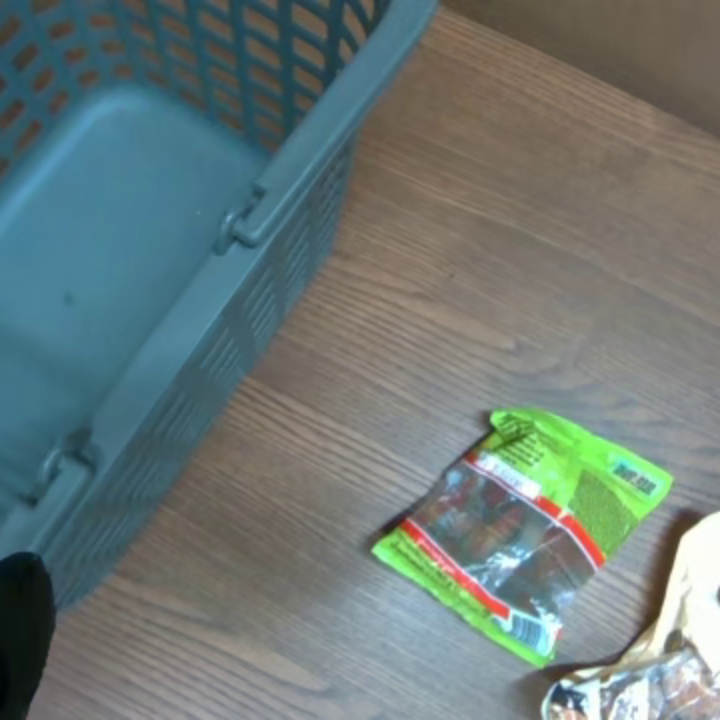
What's the remaining forward stroke to the packet located at (535, 507) (centimeters)?
Answer: 28.2
Does the end effector need a leftward or rightward shift to align with the packet located at (535, 507)?
Answer: right
